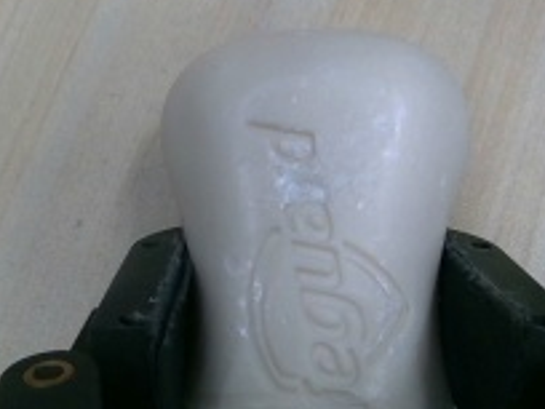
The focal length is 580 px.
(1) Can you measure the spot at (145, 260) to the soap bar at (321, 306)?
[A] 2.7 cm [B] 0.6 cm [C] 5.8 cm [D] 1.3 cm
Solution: A
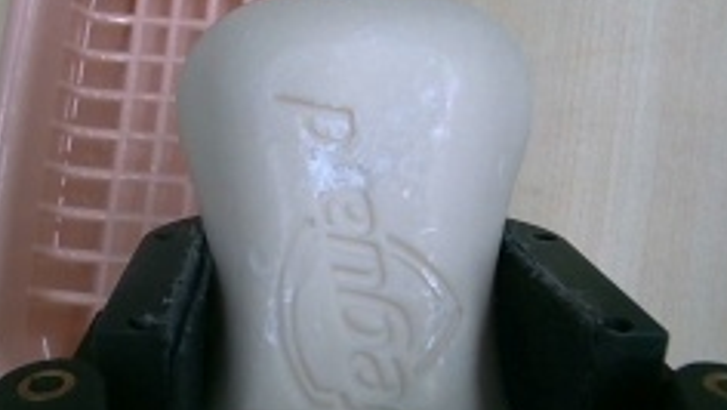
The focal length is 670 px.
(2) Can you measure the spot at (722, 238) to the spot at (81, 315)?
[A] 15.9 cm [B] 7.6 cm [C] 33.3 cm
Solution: A
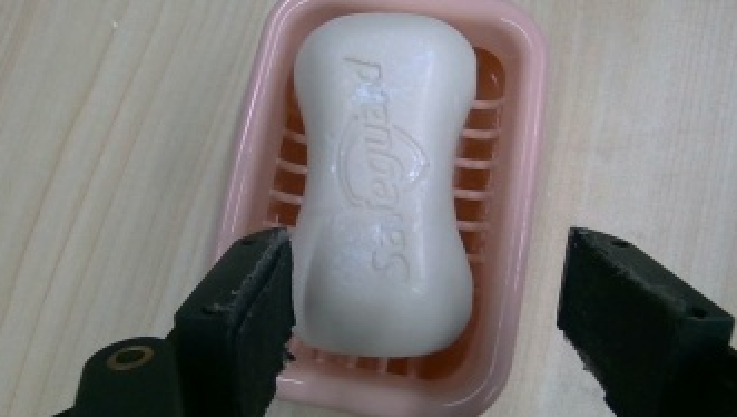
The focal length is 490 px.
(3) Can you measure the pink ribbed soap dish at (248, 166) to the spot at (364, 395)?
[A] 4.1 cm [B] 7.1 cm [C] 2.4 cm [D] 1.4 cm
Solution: B
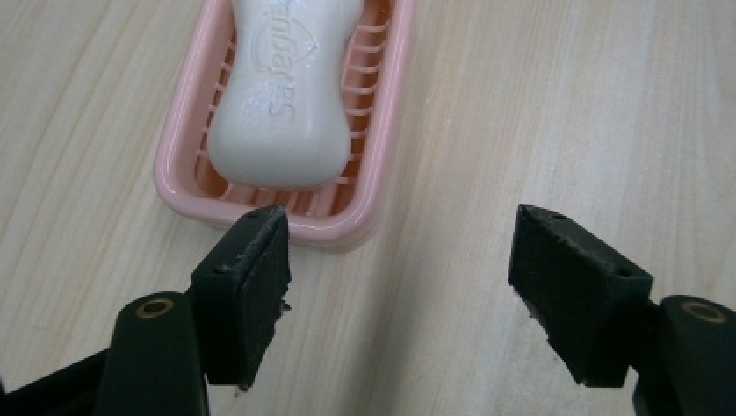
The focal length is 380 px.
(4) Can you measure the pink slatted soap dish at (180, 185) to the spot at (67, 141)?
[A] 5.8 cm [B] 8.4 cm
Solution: B
